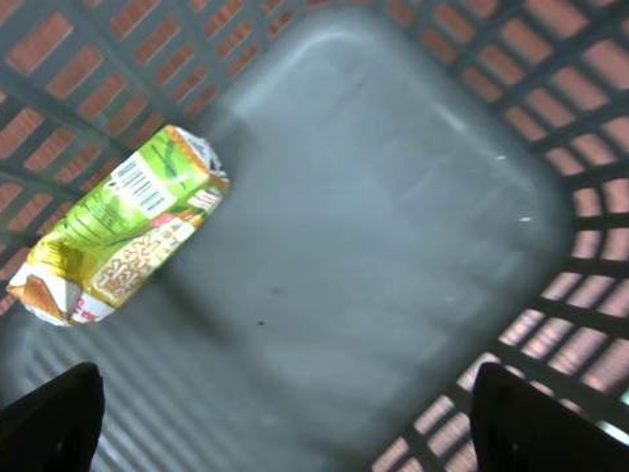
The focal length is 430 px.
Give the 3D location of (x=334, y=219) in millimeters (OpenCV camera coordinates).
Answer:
(13, -11, 285)

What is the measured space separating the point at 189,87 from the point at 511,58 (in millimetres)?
177

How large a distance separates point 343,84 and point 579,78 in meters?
0.135

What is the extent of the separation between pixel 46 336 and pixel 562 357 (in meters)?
0.309

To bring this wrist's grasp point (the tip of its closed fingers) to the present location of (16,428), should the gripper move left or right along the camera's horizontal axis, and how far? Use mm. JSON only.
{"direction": "left", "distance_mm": 38}

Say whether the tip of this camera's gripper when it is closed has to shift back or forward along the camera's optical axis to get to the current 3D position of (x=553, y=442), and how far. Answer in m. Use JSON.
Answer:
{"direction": "back", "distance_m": 0.028}

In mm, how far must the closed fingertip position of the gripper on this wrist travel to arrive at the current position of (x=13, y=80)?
150

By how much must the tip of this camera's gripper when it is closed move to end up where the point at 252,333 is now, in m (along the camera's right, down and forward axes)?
(-0.033, 0.031, 0.185)

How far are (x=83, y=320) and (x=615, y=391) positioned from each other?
27.1 centimetres

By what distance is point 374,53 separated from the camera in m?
0.292

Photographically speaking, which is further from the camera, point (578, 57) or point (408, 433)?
point (408, 433)

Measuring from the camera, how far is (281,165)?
28.6cm

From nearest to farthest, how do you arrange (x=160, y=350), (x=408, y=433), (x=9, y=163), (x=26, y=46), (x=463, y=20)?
(x=26, y=46)
(x=9, y=163)
(x=463, y=20)
(x=408, y=433)
(x=160, y=350)

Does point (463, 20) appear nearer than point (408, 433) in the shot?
Yes

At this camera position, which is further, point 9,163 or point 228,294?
point 228,294

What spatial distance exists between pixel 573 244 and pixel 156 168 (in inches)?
9.80

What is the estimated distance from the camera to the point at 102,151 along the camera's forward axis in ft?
0.722

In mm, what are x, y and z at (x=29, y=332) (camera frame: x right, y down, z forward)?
(-195, 66, 275)

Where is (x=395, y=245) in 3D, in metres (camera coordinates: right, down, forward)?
(0.052, 0.007, 0.284)

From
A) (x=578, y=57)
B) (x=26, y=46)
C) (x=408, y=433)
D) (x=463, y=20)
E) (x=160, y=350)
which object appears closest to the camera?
(x=26, y=46)

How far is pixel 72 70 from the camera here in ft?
0.552

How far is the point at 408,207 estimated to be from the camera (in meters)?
0.286

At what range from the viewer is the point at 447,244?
28.4cm

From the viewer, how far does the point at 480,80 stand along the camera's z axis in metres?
0.263

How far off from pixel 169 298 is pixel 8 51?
0.575 ft

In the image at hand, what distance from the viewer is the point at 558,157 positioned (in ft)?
0.860

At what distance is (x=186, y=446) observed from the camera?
27.4 centimetres
